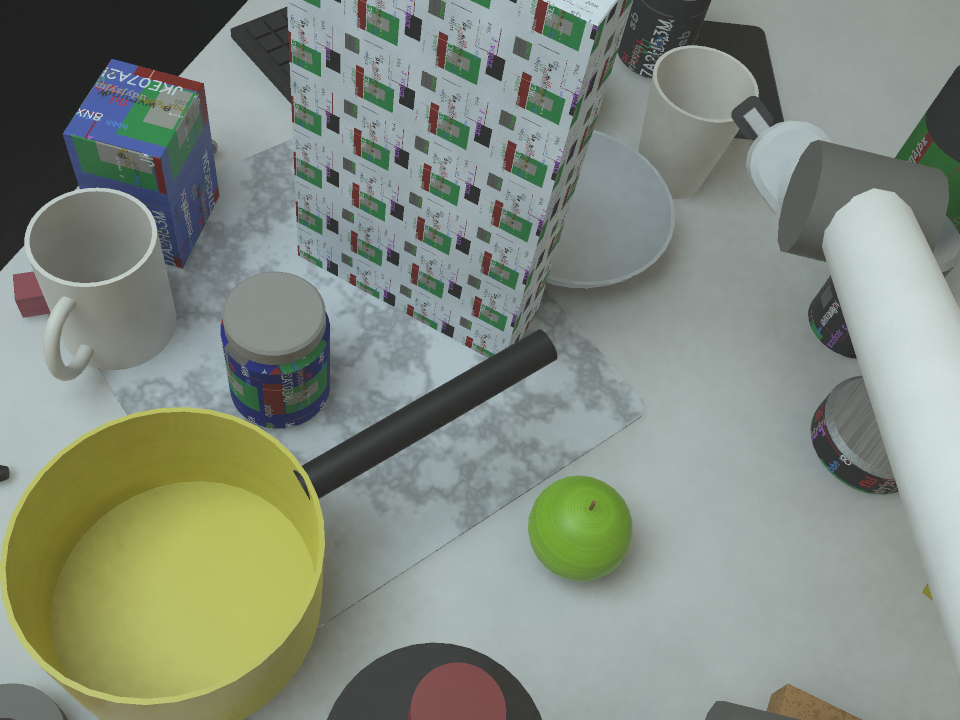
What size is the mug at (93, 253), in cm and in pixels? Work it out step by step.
True span: about 12.5 cm
Endpoints: (80, 189), (117, 369)
Span in the image = sqrt((117 - 80)^2 + (369 - 189)^2) = 184 px
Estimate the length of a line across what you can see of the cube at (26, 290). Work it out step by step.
True span: about 3.2 cm
Endpoints: (19, 273), (36, 315)
Span in the image = sqrt((36 - 19)^2 + (315 - 273)^2) = 45 px
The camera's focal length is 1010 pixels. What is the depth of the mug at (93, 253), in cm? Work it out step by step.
Depth = focal length * true span / span in the image = 1010 * 12.5 / 184 = 68.6 cm
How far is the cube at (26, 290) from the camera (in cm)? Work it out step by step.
Depth = focal length * true span / span in the image = 1010 * 3.2 / 45 = 71.8 cm
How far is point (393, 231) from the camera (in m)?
0.690
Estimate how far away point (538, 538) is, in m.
0.638
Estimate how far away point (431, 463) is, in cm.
69.8
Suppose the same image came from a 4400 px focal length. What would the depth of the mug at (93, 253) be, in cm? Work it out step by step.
Depth = focal length * true span / span in the image = 4400 * 12.5 / 184 = 298.9 cm
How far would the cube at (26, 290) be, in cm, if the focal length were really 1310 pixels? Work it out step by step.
Depth = focal length * true span / span in the image = 1310 * 3.2 / 45 = 93.2 cm
